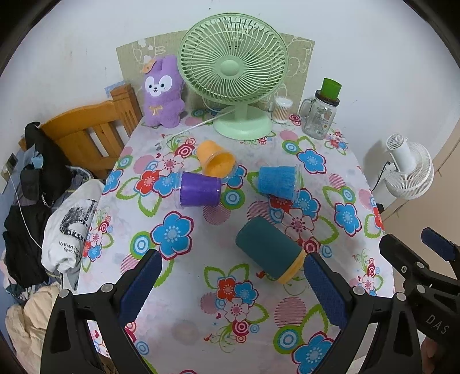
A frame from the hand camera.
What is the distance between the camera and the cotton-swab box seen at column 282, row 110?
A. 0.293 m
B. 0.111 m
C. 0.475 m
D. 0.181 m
C.
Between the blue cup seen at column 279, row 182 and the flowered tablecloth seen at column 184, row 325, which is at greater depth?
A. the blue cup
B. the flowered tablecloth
A.
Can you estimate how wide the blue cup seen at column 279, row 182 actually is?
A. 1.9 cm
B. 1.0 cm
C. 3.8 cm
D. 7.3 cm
D.
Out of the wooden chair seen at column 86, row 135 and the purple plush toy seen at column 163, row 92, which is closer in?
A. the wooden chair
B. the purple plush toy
B.
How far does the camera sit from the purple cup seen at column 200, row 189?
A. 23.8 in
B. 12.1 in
B.
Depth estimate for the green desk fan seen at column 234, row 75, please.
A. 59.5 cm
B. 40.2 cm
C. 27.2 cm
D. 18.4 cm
C.
